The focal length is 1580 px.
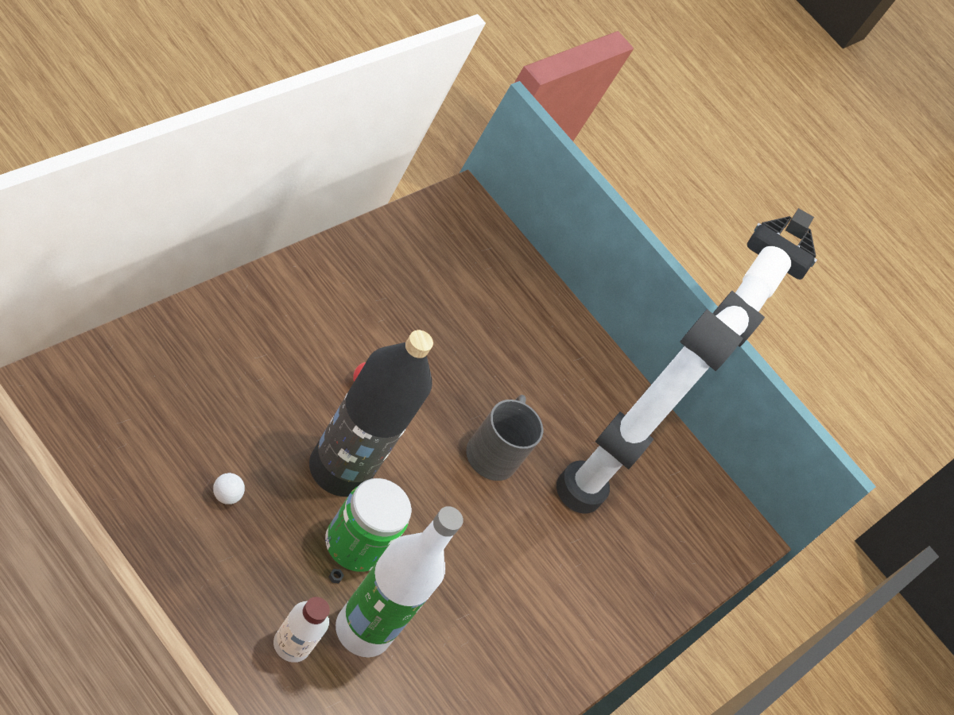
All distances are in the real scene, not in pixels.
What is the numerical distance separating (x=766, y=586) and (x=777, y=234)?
143.6 cm

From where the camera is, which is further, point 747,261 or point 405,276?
point 747,261

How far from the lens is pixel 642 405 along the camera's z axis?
209.3cm

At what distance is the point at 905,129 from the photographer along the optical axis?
4743 millimetres

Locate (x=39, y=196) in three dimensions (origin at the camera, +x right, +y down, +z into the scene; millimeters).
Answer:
(-547, -201, 1971)

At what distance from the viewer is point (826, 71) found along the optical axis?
4.750m

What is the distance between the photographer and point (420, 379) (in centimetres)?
192.7

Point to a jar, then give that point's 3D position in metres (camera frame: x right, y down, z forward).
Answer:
(367, 523), at (-0.136, 0.208, 1.965)

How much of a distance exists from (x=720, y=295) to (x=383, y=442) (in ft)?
7.082

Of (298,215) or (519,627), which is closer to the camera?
(519,627)

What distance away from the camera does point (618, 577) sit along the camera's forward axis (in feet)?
7.247

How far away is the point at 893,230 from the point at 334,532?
2832mm

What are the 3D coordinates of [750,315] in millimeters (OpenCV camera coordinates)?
(381, -58, 2193)

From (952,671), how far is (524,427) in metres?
1.826

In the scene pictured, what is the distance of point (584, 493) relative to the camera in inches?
87.58

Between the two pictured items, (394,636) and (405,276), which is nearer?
(394,636)

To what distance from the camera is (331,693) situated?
193.9cm

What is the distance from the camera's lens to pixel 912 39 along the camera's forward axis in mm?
5037
